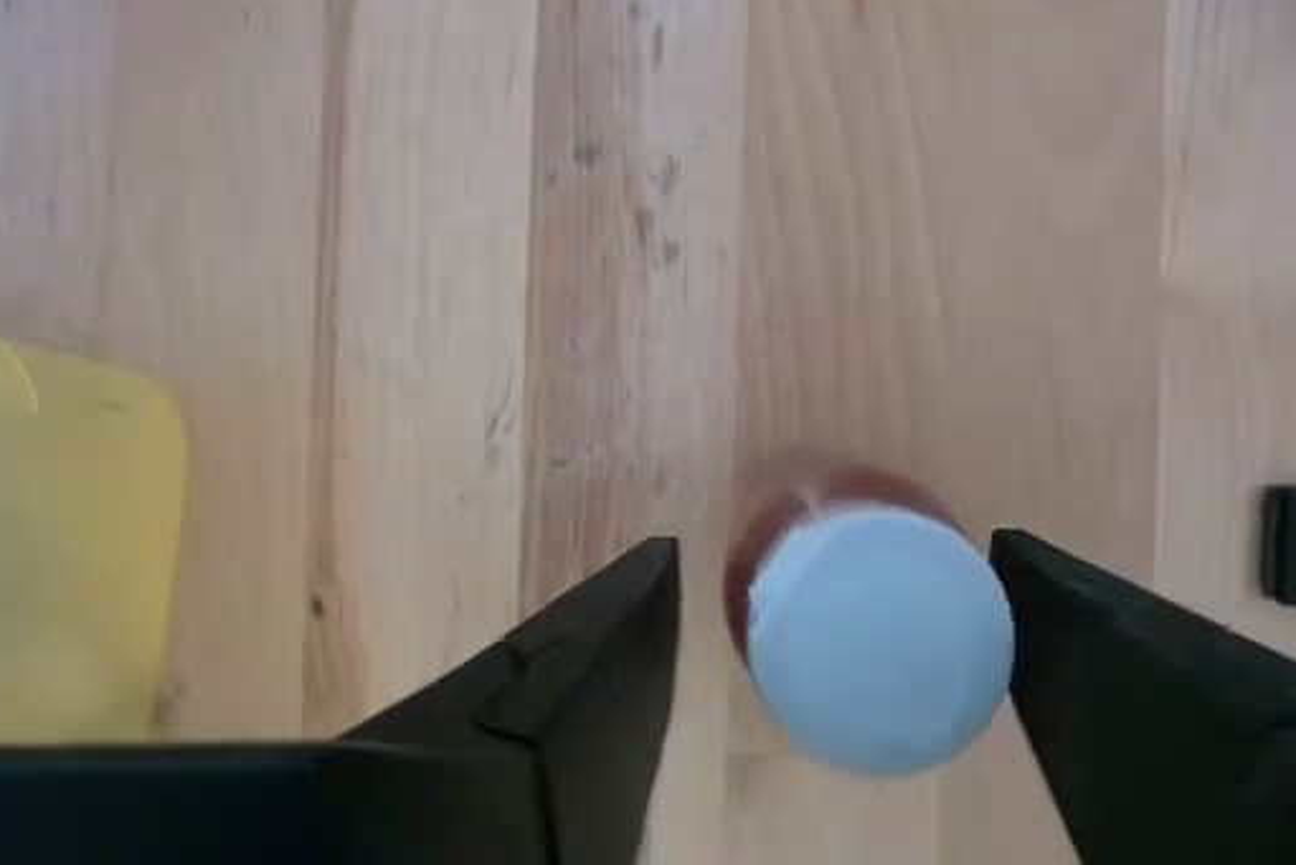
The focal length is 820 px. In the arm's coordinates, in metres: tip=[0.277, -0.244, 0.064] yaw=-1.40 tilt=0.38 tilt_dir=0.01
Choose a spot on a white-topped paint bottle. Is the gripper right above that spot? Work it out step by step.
White-topped paint bottle: pixel (876, 635)
Where the gripper would land: (830, 559)
Gap right in the picture ≈ 0.001 m
Gap up in the picture ≈ -0.005 m
Picture right, in the arm's axes = (cos(yaw), sin(yaw)) = (cos(-1.40), sin(-1.40)) = (0.170, -0.985)
Picture up, in the arm's axes = (-sin(yaw), cos(yaw)) = (0.985, 0.170)
Move = gap right * picture right + gap up * picture up = 0.001 * (0.170, -0.985) + (-0.005) * (0.985, 0.170) = (-0.005, -0.002) m
Goal = tip + move = (0.277, -0.244) + (-0.005, -0.002) = (0.272, -0.246) m
Length of the move = sqrt((-0.005)^2 + (-0.002)^2) = 0.005 m
Lined up (within 0.02 m)? 0.005 < 0.02, so yes
